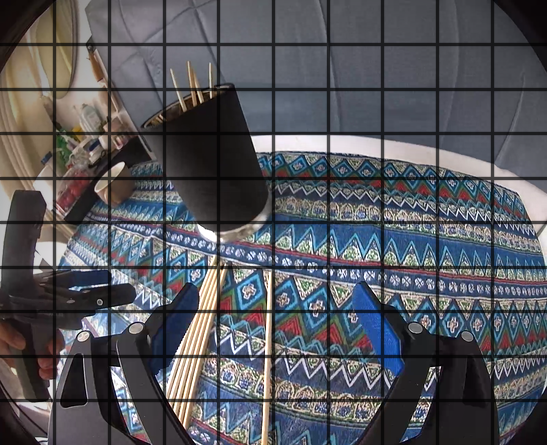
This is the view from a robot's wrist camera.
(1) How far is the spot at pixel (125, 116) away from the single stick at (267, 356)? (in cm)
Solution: Taking depth into account, the spot at pixel (125, 116) and the single stick at (267, 356) are 70.6 centimetres apart.
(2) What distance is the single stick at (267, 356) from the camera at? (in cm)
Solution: Along the camera's viewing axis, the single stick at (267, 356) is 16.1 centimetres out.
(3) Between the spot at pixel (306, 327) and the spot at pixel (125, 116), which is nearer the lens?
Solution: The spot at pixel (125, 116) and the spot at pixel (306, 327) differ in depth, and the closer of them is the spot at pixel (306, 327).
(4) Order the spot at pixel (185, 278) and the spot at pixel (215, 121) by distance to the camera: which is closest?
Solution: Of the spot at pixel (215, 121) and the spot at pixel (185, 278), the one nearer the lens is the spot at pixel (215, 121).
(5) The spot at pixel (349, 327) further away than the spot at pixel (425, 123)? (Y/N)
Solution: N
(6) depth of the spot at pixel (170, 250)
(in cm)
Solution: The depth at the spot at pixel (170, 250) is 27.0 centimetres.
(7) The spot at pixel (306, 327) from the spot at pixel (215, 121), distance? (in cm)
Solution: Measured point to point, the spot at pixel (306, 327) and the spot at pixel (215, 121) are 19.9 centimetres apart.
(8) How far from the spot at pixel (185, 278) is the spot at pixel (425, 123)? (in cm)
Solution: The Euclidean distance from the spot at pixel (425, 123) to the spot at pixel (185, 278) measures 42.9 centimetres.
